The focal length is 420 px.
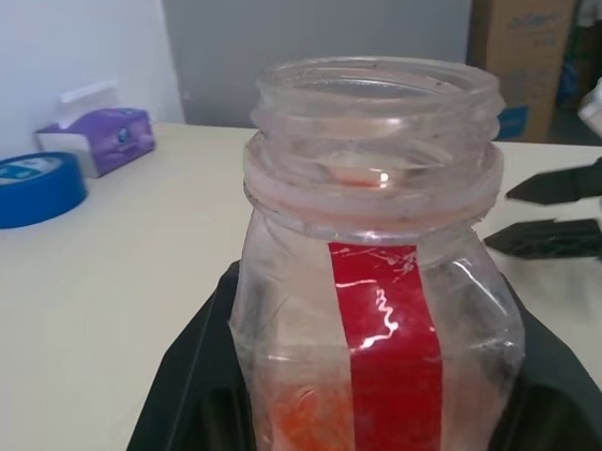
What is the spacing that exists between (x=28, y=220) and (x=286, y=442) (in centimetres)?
51.3

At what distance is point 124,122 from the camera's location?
60.8 cm

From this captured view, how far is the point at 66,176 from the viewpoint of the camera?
1.650ft

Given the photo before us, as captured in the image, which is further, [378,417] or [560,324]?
[560,324]

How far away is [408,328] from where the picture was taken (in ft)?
0.196

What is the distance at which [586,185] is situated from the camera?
246mm

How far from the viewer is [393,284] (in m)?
0.062

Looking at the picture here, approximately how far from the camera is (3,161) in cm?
53.0

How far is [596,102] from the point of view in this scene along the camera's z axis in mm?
226

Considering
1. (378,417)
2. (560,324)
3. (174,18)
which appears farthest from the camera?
(174,18)

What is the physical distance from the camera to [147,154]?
654mm

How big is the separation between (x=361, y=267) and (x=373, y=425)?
2.3 centimetres

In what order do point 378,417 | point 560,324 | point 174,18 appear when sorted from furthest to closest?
1. point 174,18
2. point 560,324
3. point 378,417

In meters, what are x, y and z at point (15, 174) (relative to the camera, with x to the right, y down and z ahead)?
(-0.338, -0.061, 0.507)

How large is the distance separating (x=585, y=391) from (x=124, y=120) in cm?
64.8

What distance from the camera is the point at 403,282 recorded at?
6.3 cm

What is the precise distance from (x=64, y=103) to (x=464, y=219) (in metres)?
0.625

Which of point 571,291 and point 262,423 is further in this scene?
point 571,291

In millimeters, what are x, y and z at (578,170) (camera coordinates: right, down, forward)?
(170, -33, 250)

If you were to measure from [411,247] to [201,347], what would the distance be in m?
0.035

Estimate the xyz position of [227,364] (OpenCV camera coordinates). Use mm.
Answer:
(-11, 20, 62)

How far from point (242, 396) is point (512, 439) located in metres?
0.040
